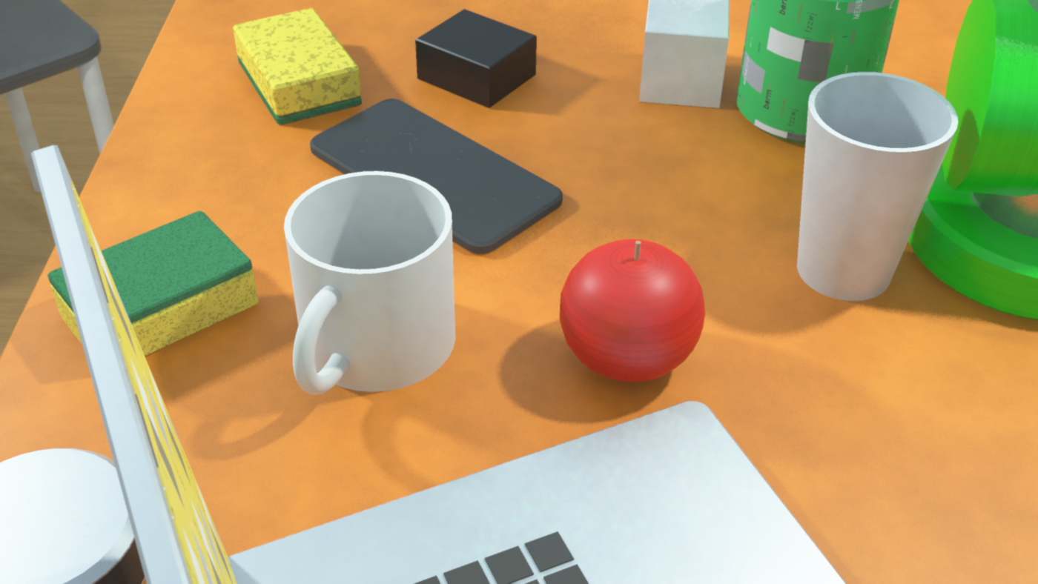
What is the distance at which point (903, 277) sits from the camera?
0.687m

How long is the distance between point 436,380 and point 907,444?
9.21 inches

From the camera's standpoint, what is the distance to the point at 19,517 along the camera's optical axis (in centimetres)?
51.0

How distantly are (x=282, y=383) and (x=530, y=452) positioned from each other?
0.438 ft

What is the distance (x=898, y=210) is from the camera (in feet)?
2.046

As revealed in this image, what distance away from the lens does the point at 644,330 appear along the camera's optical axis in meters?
0.579

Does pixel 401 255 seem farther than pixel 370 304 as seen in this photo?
Yes

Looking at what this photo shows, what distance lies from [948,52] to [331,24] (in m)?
0.447

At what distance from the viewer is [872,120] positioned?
0.661 m

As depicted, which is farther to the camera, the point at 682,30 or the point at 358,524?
the point at 682,30

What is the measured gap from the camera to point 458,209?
71.7 cm

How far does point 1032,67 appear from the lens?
598 mm

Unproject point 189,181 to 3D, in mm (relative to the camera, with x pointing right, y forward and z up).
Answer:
(-202, 748, 67)

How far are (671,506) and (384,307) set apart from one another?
0.533 ft

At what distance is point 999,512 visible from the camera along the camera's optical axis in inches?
22.12

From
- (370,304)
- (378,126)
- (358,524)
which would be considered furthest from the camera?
(378,126)

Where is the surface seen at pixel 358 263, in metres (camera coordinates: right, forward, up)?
(-0.087, 0.659, 0.015)

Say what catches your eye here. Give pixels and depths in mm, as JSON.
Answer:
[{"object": "phone", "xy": [446, 164], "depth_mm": 751}, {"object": "box", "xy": [476, 57], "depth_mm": 802}]
